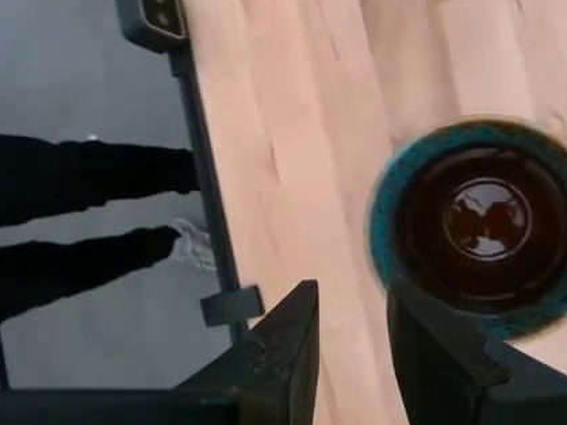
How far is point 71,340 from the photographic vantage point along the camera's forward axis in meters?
1.636

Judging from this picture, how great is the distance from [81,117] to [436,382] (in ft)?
5.800

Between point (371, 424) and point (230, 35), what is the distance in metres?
0.326

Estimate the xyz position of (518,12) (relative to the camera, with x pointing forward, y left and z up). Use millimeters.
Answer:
(266, -148, 126)

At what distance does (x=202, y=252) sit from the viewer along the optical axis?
1263mm

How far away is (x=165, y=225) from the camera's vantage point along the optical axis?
133.7 centimetres

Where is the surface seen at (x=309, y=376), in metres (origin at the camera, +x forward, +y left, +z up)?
(0.080, -0.005, -0.030)

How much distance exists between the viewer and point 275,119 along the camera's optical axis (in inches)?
13.77

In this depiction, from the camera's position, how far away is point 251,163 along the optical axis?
362 millimetres

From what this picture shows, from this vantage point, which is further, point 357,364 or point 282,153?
point 282,153

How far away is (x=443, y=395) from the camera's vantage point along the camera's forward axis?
0.069 meters

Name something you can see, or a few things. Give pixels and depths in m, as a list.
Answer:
- person (26, 268): 0.863 m

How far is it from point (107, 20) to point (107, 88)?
0.231 meters

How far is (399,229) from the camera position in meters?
0.206

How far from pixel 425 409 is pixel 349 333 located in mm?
256

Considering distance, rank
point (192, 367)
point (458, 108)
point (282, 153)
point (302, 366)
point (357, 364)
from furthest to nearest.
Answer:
1. point (192, 367)
2. point (282, 153)
3. point (357, 364)
4. point (458, 108)
5. point (302, 366)

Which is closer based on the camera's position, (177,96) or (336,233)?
(336,233)

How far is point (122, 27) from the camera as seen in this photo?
0.350m
